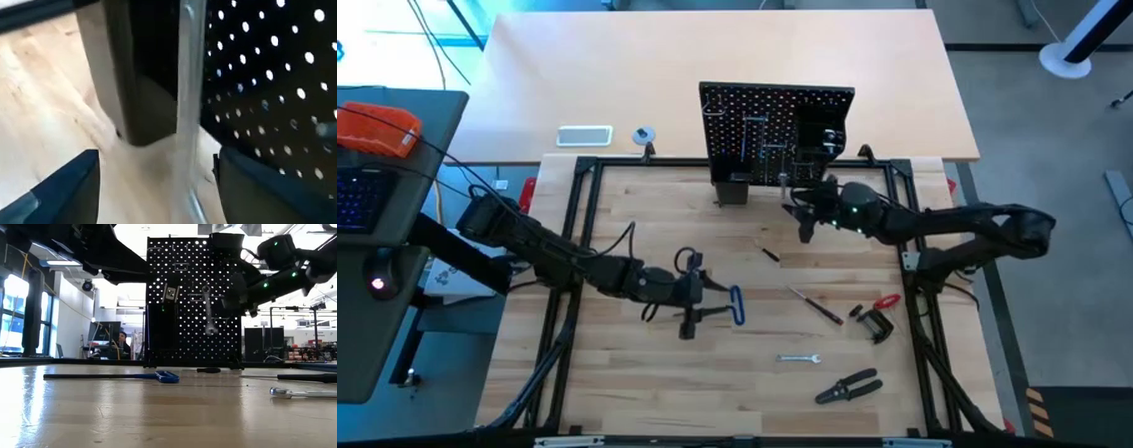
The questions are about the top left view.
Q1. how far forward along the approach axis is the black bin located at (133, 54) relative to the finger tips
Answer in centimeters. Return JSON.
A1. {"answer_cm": 10.4}

